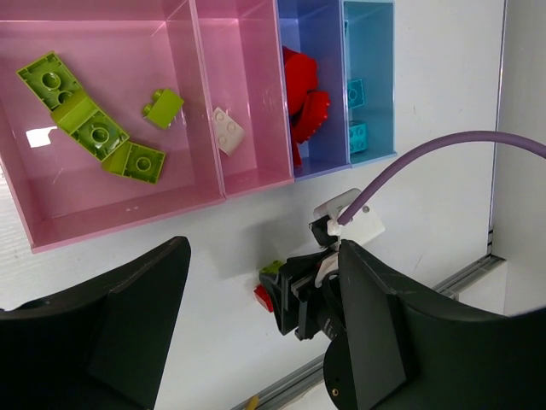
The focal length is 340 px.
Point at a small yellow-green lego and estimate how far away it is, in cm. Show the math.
Location: (164, 110)
Endpoints: (152, 122), (173, 92)
Span in the image = sqrt((173 - 152)^2 + (122 - 92)^2) = 37 px
Actual span ≈ 3.2 cm
Distance = focal length * actual span / span in the image = 340 * 3.2 / 37 = 29.4 cm
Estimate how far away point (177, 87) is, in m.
0.33
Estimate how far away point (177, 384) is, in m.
0.40
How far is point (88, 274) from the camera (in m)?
0.32
